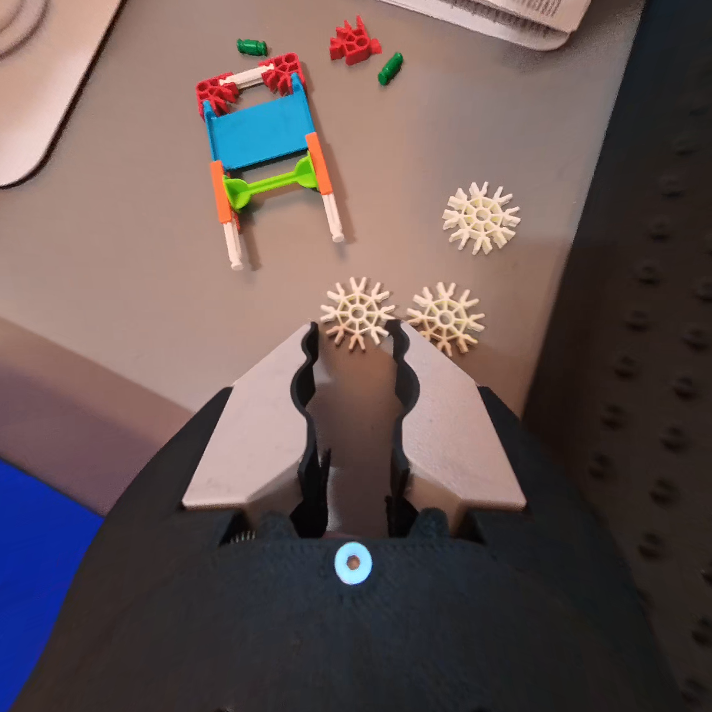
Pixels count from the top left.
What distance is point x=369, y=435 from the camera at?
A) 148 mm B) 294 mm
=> A
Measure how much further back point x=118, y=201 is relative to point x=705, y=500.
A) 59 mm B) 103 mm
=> A
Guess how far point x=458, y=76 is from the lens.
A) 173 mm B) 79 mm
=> A
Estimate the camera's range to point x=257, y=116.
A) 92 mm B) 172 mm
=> B
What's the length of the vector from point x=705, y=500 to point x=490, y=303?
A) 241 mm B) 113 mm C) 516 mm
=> B
